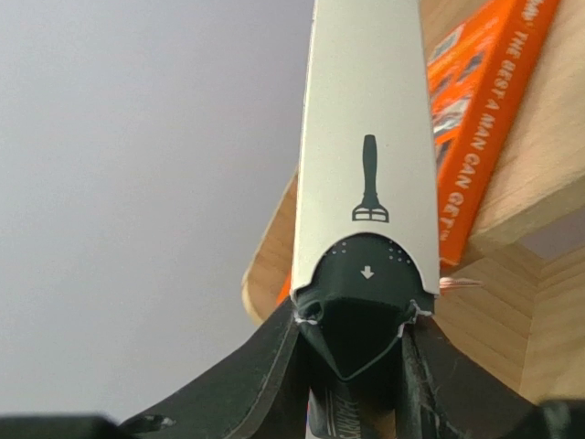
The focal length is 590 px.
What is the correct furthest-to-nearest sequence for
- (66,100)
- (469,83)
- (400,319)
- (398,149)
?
(66,100), (469,83), (398,149), (400,319)

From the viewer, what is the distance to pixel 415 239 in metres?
0.132

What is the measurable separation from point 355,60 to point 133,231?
48.1 centimetres

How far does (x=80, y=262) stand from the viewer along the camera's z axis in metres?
0.598

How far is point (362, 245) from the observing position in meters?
0.130

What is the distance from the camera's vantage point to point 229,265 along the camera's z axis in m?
0.616

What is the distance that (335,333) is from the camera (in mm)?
121

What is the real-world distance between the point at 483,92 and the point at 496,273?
30.8 cm

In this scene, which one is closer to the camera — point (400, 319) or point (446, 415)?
point (446, 415)

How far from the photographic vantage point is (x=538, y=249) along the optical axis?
24.54 inches

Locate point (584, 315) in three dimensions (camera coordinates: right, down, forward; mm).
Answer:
(250, 82, 478)

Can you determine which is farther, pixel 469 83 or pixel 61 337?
pixel 61 337

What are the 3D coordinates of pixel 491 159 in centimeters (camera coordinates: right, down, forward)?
(9.4, -2.8, 27.1)

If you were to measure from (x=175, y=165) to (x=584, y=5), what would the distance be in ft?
1.357

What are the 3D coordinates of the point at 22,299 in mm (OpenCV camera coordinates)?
(-261, 79, 598)

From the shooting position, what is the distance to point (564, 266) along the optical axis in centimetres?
53.7

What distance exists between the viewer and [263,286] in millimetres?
445

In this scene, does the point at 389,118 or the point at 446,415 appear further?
the point at 389,118

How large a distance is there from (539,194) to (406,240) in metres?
0.121

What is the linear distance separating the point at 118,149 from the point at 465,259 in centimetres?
41.0

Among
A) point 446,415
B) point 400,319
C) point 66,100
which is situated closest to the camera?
point 446,415

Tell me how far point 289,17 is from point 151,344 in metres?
0.357

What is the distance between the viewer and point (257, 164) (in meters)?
0.605
